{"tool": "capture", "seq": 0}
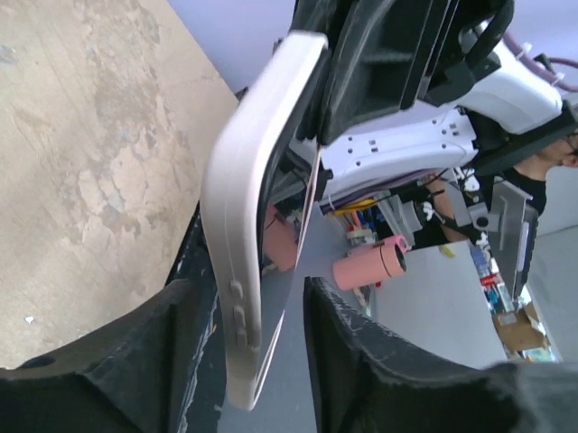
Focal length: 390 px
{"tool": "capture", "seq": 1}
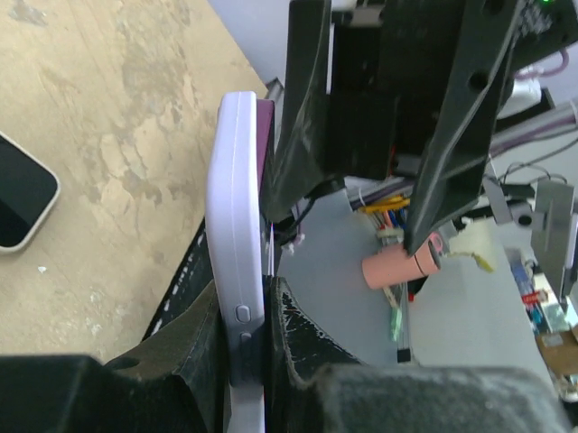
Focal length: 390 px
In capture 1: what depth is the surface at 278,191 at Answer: Roughly 182 millimetres.
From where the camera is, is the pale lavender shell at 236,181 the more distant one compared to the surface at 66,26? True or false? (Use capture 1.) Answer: False.
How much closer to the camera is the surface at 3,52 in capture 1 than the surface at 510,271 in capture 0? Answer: 390 millimetres.
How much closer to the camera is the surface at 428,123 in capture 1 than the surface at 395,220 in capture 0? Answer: 1231 millimetres.
